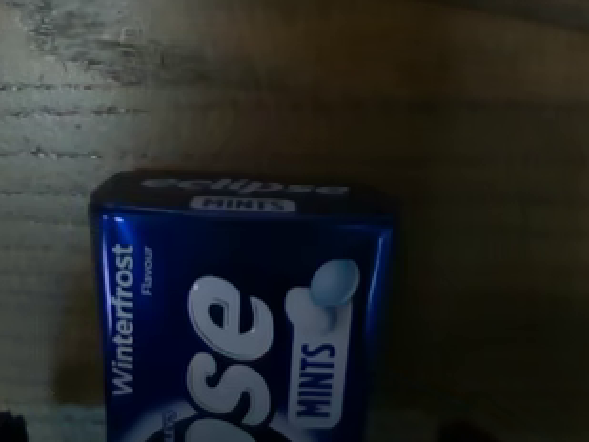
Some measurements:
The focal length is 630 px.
- Is the surface at column 195, row 256 less than 1.4 in from the camera?
A. No B. Yes
- A
- Check which of the surface at column 305, row 328 and the surface at column 437, row 168 is farther from the camera.
A. the surface at column 437, row 168 B. the surface at column 305, row 328
- A
- Do you think the surface at column 82, row 117 or the surface at column 162, row 300 is closer to the camera?
A. the surface at column 162, row 300 B. the surface at column 82, row 117
- A
- Determine whether the surface at column 469, row 111 or the dark blue rectangular mint tin at pixel column 241, row 353 is closer to the camera.
A. the surface at column 469, row 111 B. the dark blue rectangular mint tin at pixel column 241, row 353
- B
